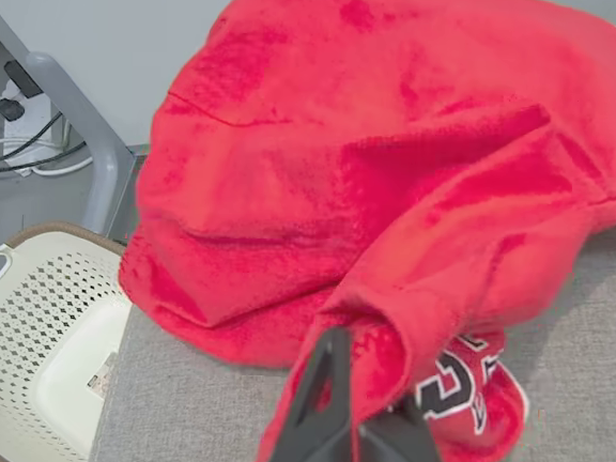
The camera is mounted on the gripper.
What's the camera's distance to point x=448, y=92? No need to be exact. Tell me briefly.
The camera sees point x=448, y=92 at a depth of 20 centimetres.
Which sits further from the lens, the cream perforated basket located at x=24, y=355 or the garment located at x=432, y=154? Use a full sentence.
Of the garment located at x=432, y=154 and the cream perforated basket located at x=24, y=355, the more distant from the viewpoint is the cream perforated basket.
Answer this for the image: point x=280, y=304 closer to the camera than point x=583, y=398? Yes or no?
no
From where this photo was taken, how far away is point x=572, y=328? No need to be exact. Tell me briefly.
Looking through the camera, point x=572, y=328 is about 20 centimetres away.
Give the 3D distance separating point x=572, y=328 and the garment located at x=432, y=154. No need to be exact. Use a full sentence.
distance from point x=572, y=328 to the garment located at x=432, y=154 is roughly 9 centimetres
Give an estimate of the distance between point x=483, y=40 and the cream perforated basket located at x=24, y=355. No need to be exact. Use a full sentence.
In the real scene, point x=483, y=40 and the cream perforated basket located at x=24, y=355 are separated by 68 centimetres, point to point.
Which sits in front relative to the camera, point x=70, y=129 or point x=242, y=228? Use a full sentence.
Point x=70, y=129 and point x=242, y=228 differ in depth, and the closer of them is point x=242, y=228.
